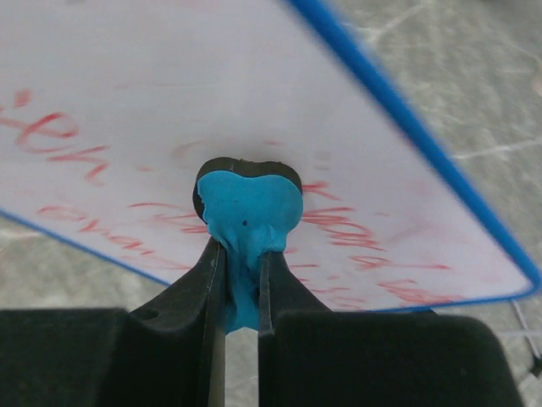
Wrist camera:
Prompt: Find the depth of the surface at column 6, row 132.
Response: about 155mm

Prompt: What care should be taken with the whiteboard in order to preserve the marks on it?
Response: Avoid rubbing its marked surface.

Prompt: How much distance separates the camera from the surface at column 138, row 294?
Response: about 284mm

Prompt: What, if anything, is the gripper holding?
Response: The gripper is holding a blue object with a dark pad, which appears to be an eraser.

Prompt: I'm trying to tell which is farther from the camera, the surface at column 189, row 334 or the blue eraser at pixel column 251, row 199.
Response: the blue eraser at pixel column 251, row 199

Prompt: Need depth of the red writing at pixel column 24, row 136 from the camera.
Response: about 155mm

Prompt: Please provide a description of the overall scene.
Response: A white board with a blue border lies at an angle over a grey, mottled surface, and it bears red handwriting and strokes. Two dark gripper fingers extend from the bottom of the view and hold a blue object with a dark pad against the board. Parts of the image are blurred.

